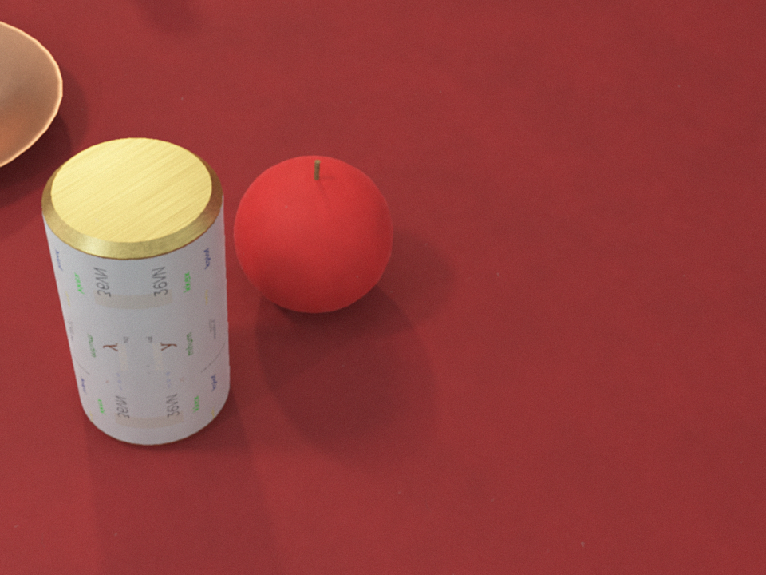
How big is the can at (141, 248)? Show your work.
Real span: about 13.1 cm
Edges: (120, 140), (179, 439)
Span in pixels = sqrt((179 - 120)^2 + (439 - 140)^2) = 305 px
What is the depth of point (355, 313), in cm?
52.1
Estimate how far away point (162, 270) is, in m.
0.379
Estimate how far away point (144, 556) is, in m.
0.421
